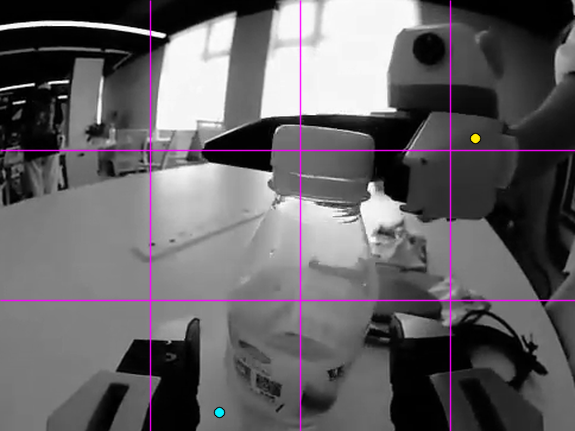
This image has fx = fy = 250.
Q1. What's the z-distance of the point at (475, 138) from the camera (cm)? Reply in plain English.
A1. The image puts the point at (475, 138) at a depth of 4.3 centimeters.

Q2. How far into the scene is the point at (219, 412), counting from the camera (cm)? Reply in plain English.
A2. From the look of it, the point at (219, 412) is 13.1 centimeters from the camera.

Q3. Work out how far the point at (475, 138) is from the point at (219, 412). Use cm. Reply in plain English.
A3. distance from the point at (475, 138) to the point at (219, 412) is roughly 19.9 centimeters

